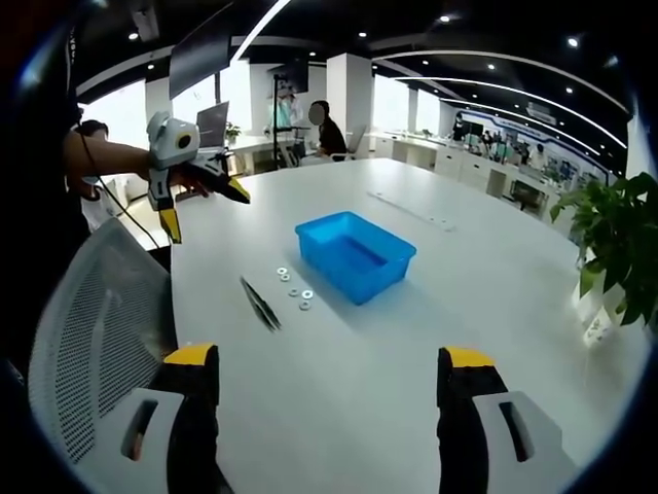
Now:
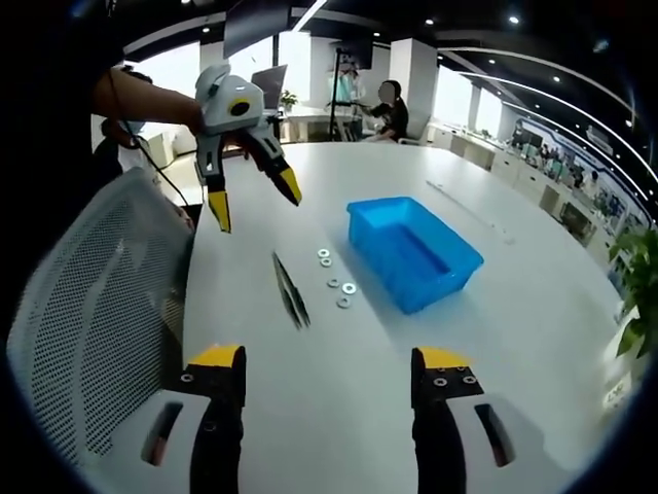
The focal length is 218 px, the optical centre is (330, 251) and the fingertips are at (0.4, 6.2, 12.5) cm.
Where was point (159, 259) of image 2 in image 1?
[145, 299]
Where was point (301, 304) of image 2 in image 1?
[271, 312]
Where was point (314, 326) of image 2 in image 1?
[285, 328]
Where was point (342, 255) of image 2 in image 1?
[298, 270]
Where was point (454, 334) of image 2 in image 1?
[404, 315]
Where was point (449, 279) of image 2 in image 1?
[388, 270]
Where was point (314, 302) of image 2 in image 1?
[281, 309]
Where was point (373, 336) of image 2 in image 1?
[334, 328]
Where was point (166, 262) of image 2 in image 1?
[150, 301]
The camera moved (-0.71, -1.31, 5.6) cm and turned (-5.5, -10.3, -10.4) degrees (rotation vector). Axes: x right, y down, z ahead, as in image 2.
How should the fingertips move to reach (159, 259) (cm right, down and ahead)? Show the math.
In image 1: (145, 299)
Lens distortion: too large to triangulate
Estimated depth ≈ 23.0 cm
Right of the camera ≈ -23.3 cm
Down from the camera ≈ 1.1 cm
From the fingertips = (right, down, depth) - fingertips = (-23.3, 1.1, 23.0) - (0.4, 6.2, 12.5) = (-23.7, -5.1, 10.5) cm
If I closed now, would that point be between the fingertips? no
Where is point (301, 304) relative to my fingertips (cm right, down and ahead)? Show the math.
In image 1: (271, 312)
Lens distortion: too large to triangulate
Estimated depth ≈ 22.9 cm
Right of the camera = (x - centre x) · depth / focal length = (301 - 330) · 22.9 / 218 = -3.0 cm
Down from the camera = (y - centre y) · depth / focal length = (304 - 251) · 22.9 / 218 = 5.6 cm
From the fingertips = (right, down, depth) - fingertips = (-3.0, 5.6, 22.9) - (0.4, 6.2, 12.5) = (-3.4, -0.6, 10.4) cm
If I closed now, would that point be between the fingertips? no
